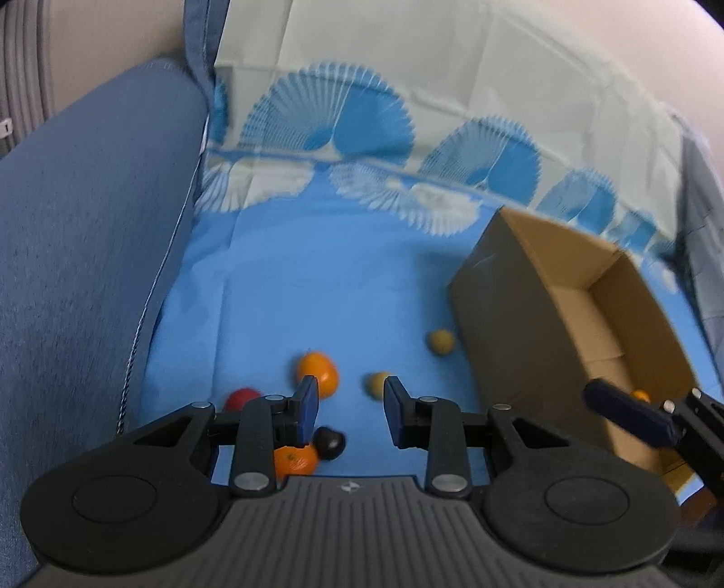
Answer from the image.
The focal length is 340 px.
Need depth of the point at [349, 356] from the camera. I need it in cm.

32.8 cm or so.

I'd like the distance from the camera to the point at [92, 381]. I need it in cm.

It's roughly 16.0 cm from the lens.

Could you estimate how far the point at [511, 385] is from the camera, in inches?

Roughly 11.3 in.

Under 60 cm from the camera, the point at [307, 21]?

Yes.

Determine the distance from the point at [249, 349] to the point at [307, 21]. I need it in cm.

Roughly 44.9 cm in a straight line.

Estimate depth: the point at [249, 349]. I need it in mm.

304 mm, roughly.

